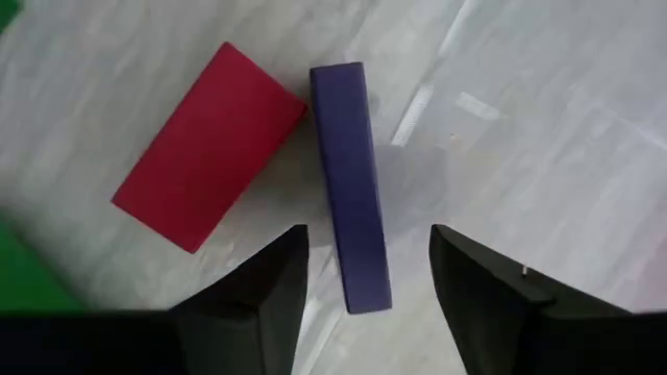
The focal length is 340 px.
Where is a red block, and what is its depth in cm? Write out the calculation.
Location: (208, 156)
Endpoints: (153, 229), (266, 75)
Span in pixels = sqrt((266 - 153)**2 + (229 - 75)**2) = 191 px
Real span ~ 5.9 cm
Depth = focal length * real span / span in pixels = 340 * 5.9 / 191 = 10.5 cm
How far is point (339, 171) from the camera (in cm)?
10.0
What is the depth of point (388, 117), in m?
0.122
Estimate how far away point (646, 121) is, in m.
0.132
